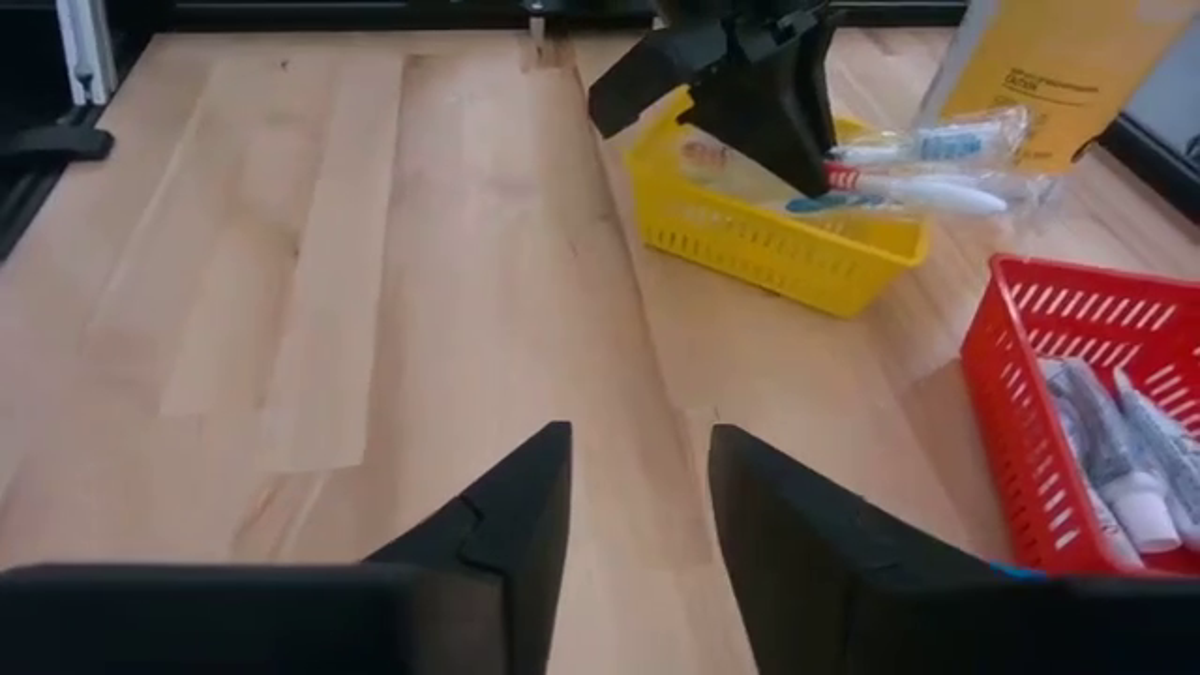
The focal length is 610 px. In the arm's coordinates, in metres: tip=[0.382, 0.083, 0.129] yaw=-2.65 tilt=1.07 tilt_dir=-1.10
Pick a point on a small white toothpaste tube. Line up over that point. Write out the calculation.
Small white toothpaste tube: pixel (1118, 465)
Spot straight below the gripper: (610, 652)
Error right in the picture ≈ 0.216 m
Error up in the picture ≈ 0.070 m
Picture right, in the arm's axes = (cos(yaw), sin(yaw)) = (cos(-2.65), sin(-2.65)) = (-0.882, -0.472)
Picture up, in the arm's axes = (-sin(yaw), cos(yaw)) = (0.472, -0.882)
Move = error right × picture right + error up × picture up = 0.216 × (-0.882, -0.472) + 0.070 × (0.472, -0.882) = (-0.157, -0.164) m
Goal = tip + move = (0.382, 0.083) + (-0.157, -0.164) = (0.225, -0.081) m
Distance to move = √((-0.157)² + (-0.164)²) = 0.227 m
Already lined up (within 0.02 m)? 0.227 ≥ 0.02, so no
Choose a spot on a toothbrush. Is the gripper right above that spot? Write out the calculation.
Toothbrush: pixel (930, 194)
Spot straight below the gripper: (610, 652)
Error right in the picture ≈ 0.157 m
Error up in the picture ≈ 0.194 m
Picture right, in the arm's axes = (cos(yaw), sin(yaw)) = (cos(-2.65), sin(-2.65)) = (-0.882, -0.472)
Picture up, in the arm's axes = (-sin(yaw), cos(yaw)) = (0.472, -0.882)
Move = error right × picture right + error up × picture up = 0.157 × (-0.882, -0.472) + 0.194 × (0.472, -0.882) = (-0.047, -0.245) m
Goal = tip + move = (0.382, 0.083) + (-0.047, -0.245) = (0.335, -0.162) m
Distance to move = √((-0.047)² + (-0.245)²) = 0.249 m
Lined up (within 0.02 m)? 0.249 ≥ 0.02, so no
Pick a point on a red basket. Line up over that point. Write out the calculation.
Red basket: pixel (1107, 317)
Spot straight below the gripper: (610, 652)
Error right in the picture ≈ 0.241 m
Error up in the picture ≈ 0.143 m
Picture right, in the arm's axes = (cos(yaw), sin(yaw)) = (cos(-2.65), sin(-2.65)) = (-0.882, -0.472)
Picture up, in the arm's axes = (-sin(yaw), cos(yaw)) = (0.472, -0.882)
Move = error right × picture right + error up × picture up = 0.241 × (-0.882, -0.472) + 0.143 × (0.472, -0.882) = (-0.145, -0.240) m
Goal = tip + move = (0.382, 0.083) + (-0.145, -0.240) = (0.237, -0.157) m
Distance to move = √((-0.145)² + (-0.240)²) = 0.280 m
Already lined up (within 0.02 m)? 0.280 ≥ 0.02, so no
